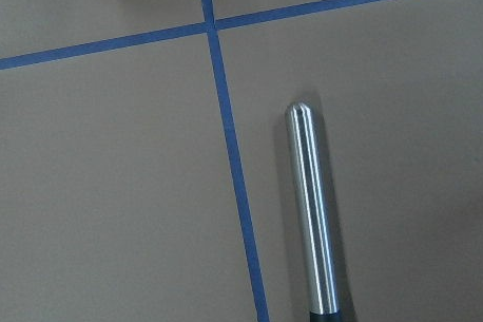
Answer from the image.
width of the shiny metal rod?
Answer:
2.2cm.
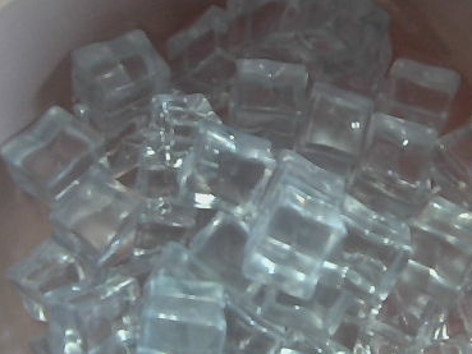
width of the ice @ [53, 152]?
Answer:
2.8cm.
